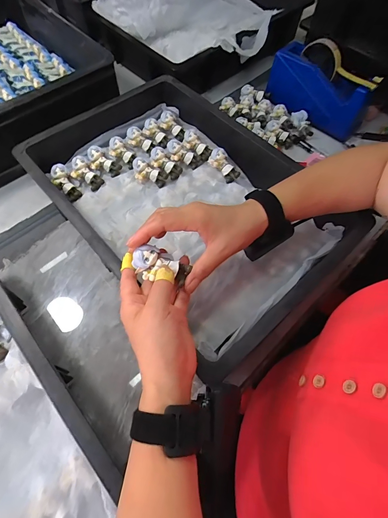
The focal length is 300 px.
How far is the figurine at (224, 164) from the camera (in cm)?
52.5
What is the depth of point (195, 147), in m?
0.53
